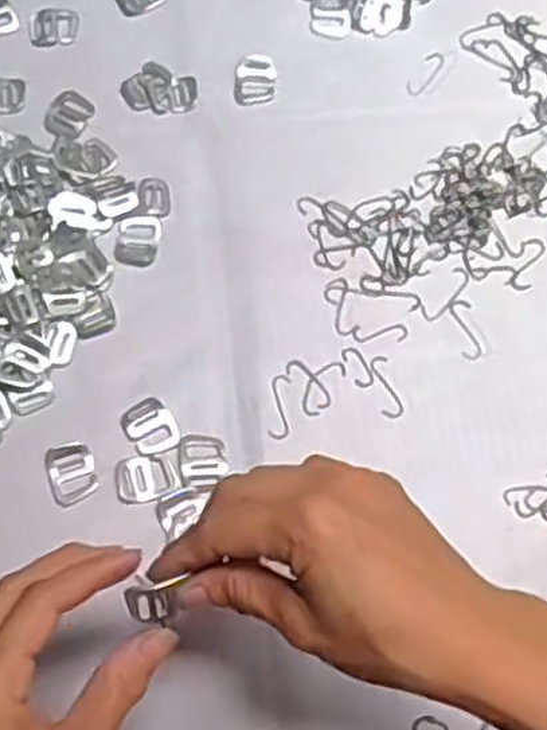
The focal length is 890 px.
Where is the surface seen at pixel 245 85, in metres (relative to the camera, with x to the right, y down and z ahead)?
(-0.019, -0.188, 0.603)

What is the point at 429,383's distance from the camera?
52.8 cm

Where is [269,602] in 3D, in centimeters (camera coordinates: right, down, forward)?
(-0.2, 8.5, 31.5)

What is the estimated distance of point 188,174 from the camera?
1.879ft

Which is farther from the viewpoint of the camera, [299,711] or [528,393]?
[528,393]

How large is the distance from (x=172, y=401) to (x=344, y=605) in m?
0.244

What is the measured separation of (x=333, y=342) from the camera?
0.535m

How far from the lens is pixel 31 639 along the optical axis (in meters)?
0.312

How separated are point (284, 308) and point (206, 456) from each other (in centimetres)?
10.5

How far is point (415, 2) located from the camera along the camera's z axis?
24.88 inches

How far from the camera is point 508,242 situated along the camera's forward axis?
56.7 centimetres

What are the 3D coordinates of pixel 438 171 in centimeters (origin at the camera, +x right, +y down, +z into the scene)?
(10.6, -12.4, 58.3)

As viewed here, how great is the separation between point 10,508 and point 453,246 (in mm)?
311

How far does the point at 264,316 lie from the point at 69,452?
0.465 feet

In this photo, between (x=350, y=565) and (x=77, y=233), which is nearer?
(x=350, y=565)

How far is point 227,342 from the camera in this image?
53.0cm

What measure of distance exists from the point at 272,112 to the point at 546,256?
0.657ft

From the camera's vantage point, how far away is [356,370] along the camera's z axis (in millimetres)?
529

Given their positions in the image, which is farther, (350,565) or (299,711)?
(299,711)

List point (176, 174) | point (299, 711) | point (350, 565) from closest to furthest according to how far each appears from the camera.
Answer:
point (350, 565)
point (299, 711)
point (176, 174)

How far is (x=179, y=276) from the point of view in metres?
0.545

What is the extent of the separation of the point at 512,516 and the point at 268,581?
0.228m

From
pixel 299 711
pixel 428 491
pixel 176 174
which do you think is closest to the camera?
pixel 299 711
